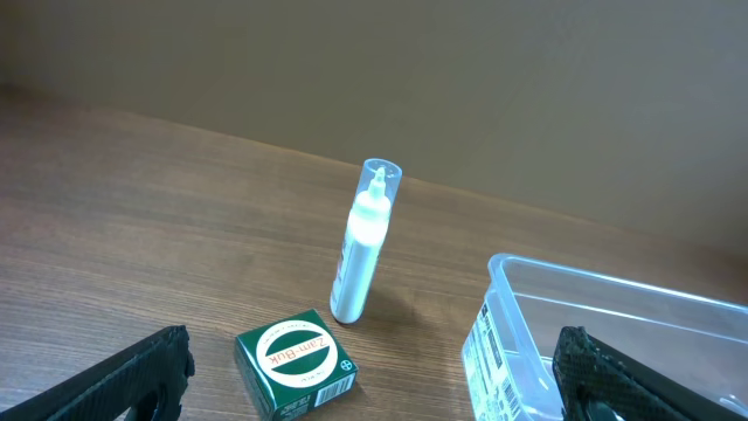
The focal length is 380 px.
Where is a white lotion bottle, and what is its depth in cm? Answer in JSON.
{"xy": [378, 183], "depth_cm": 28.4}
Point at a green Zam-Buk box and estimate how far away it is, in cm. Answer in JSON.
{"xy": [297, 367], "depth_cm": 25.4}
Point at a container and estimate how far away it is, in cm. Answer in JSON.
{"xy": [679, 331], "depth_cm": 31.5}
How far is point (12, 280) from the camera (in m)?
0.283
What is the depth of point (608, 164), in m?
0.615
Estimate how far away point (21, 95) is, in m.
0.538
